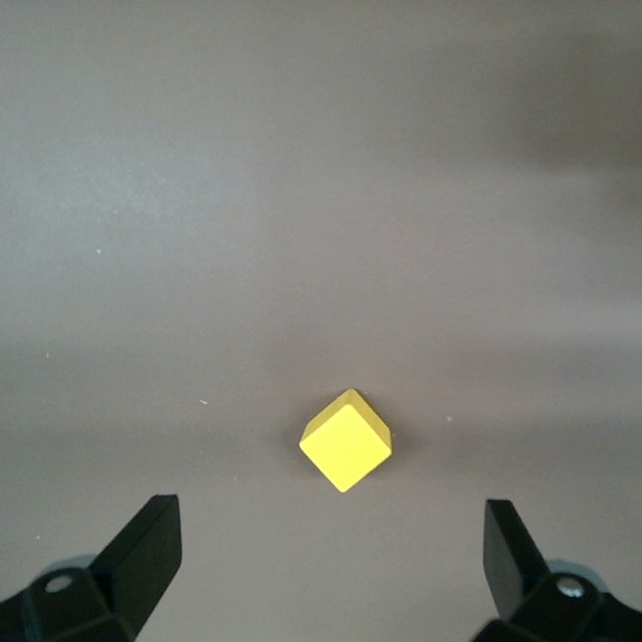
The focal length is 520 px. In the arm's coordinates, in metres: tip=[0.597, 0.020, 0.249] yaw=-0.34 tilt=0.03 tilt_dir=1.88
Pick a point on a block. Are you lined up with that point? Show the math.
Block: pixel (345, 440)
Going straight down, the gripper lands at: (360, 369)
Gap right in the image: about -0.009 m
Gap up in the image: about -0.041 m
Image right, in the arm's axes = (cos(yaw), sin(yaw)) = (cos(-0.34), sin(-0.34)) = (0.943, -0.333)
Image up, in the arm's axes = (-sin(yaw), cos(yaw)) = (0.333, 0.943)
Move = gap right * image right + gap up * image up = -0.009 * (0.943, -0.333) + (-0.041) * (0.333, 0.943) = (-0.022, -0.036) m
Target = tip + move = (0.597, 0.020) + (-0.022, -0.036) = (0.575, -0.016) m
Distance to move = sqrt((-0.022)^2 + (-0.036)^2) = 0.042 m
Lined up (within 0.02 m)? 0.042 >= 0.02, so no
